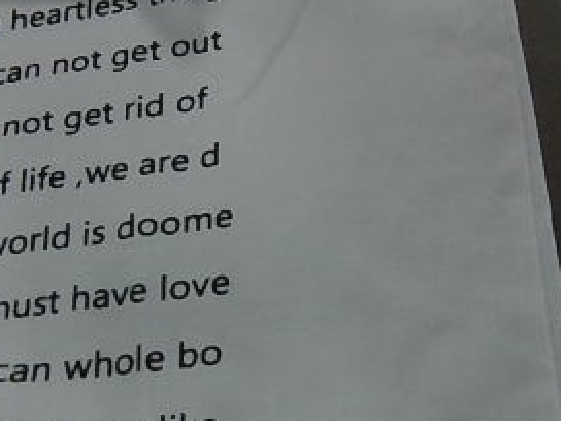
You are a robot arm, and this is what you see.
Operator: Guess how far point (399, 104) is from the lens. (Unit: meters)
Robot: 0.314
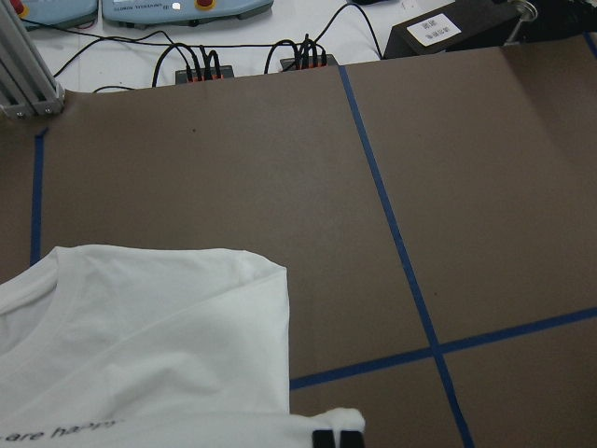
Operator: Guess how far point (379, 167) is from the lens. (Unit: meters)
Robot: 0.544
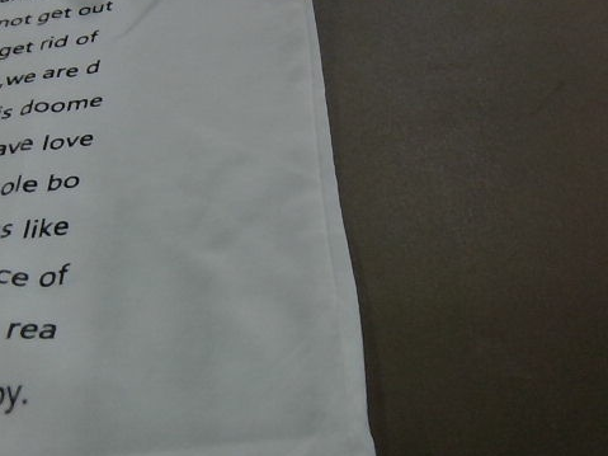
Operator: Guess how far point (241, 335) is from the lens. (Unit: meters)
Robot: 0.197
